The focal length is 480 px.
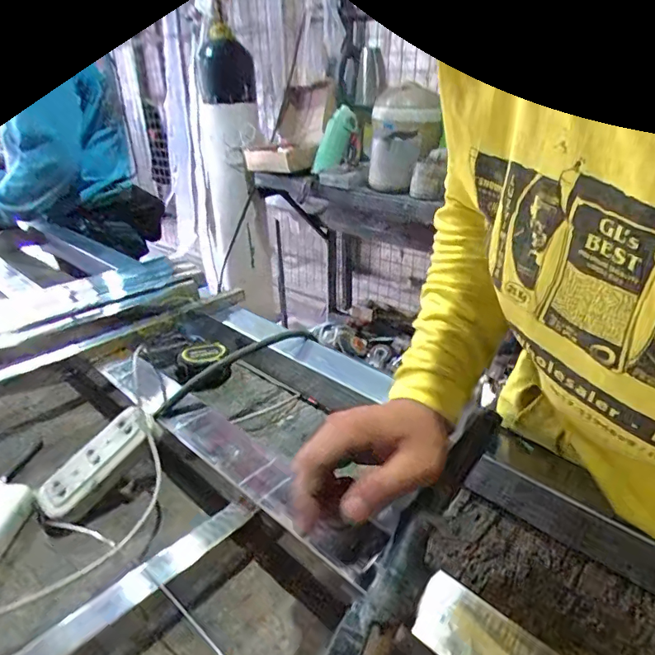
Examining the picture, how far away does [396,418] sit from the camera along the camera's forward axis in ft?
1.165

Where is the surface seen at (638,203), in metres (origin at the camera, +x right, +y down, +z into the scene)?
(0.136, -0.054, 0.209)

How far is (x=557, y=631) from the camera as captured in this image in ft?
1.165

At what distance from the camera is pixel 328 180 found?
1.549 m

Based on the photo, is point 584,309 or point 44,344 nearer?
point 584,309

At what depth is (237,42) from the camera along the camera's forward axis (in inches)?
69.50

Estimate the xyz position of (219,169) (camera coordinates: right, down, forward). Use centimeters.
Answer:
(-41.1, -59.8, 180.4)

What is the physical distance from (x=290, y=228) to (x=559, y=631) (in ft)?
6.564

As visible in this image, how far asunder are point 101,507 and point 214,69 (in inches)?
66.07

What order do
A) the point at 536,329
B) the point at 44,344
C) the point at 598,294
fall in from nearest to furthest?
1. the point at 598,294
2. the point at 536,329
3. the point at 44,344

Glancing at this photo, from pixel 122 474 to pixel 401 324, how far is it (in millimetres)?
1527

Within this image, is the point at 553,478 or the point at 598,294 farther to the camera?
the point at 553,478

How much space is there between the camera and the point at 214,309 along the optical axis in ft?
2.409

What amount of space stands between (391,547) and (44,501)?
0.323m

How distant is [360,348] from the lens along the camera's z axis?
1798 millimetres

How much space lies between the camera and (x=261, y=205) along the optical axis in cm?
187.2

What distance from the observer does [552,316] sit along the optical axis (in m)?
0.286

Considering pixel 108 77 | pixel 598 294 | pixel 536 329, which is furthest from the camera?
pixel 108 77

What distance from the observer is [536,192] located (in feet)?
0.862

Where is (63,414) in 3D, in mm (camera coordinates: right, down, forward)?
(-319, 105, 574)

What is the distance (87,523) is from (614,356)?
0.441m

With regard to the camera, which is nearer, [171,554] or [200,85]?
[171,554]

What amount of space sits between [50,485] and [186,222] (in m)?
2.350
